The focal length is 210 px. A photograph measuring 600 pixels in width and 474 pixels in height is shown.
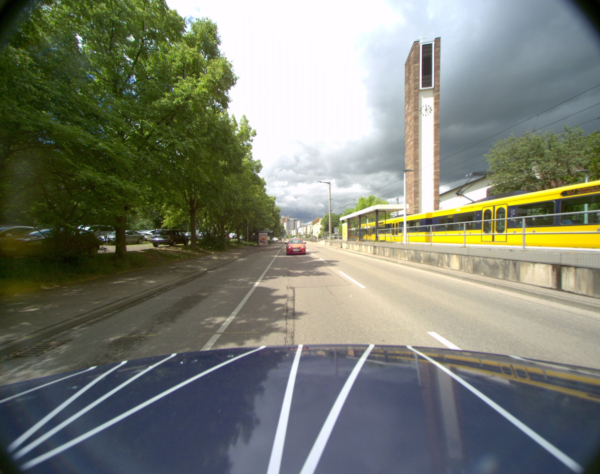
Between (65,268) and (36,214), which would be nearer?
(36,214)

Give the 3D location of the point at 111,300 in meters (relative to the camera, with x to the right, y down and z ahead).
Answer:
(-5.14, 1.65, 5.70)

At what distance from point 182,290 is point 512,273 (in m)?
9.95

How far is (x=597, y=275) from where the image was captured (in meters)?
4.10

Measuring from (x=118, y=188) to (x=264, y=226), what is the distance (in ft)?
108

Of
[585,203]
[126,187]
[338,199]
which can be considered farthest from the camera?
[338,199]

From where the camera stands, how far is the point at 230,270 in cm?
1142

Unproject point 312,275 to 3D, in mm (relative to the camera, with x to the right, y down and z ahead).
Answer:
(486, 1562, 9202)

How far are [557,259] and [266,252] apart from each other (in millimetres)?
20712

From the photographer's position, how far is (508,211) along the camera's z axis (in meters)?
11.1

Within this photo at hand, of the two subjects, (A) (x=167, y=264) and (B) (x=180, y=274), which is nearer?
(B) (x=180, y=274)

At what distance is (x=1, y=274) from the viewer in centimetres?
643

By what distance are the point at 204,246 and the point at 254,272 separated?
13.9 meters

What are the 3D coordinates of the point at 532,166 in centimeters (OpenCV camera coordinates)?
(1746, -552, 1594)

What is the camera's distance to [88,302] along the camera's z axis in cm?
542

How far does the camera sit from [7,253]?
8445 millimetres

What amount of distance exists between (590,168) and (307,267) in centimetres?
2032

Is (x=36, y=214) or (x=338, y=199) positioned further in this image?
(x=338, y=199)

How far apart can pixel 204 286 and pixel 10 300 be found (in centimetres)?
451

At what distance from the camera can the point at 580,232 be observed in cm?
835

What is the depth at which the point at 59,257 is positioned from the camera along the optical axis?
8.06 metres

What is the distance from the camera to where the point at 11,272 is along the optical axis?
22.8 ft

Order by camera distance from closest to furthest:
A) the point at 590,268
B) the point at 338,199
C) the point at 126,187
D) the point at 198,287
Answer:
the point at 590,268 < the point at 126,187 < the point at 198,287 < the point at 338,199
